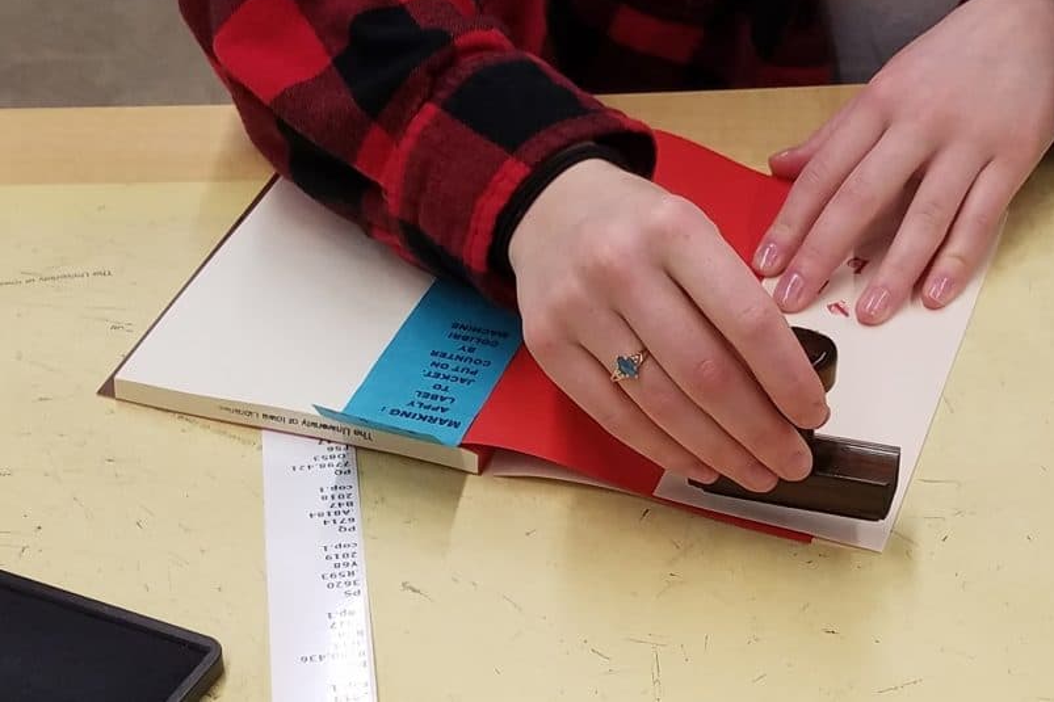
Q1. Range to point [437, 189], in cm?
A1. Its depth is about 72 cm.

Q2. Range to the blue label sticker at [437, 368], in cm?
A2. Its depth is about 72 cm.

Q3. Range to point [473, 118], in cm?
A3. Its depth is about 72 cm.

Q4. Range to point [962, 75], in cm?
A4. Its depth is about 78 cm.

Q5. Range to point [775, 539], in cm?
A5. Its depth is about 68 cm.

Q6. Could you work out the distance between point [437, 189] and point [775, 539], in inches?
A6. 7 in

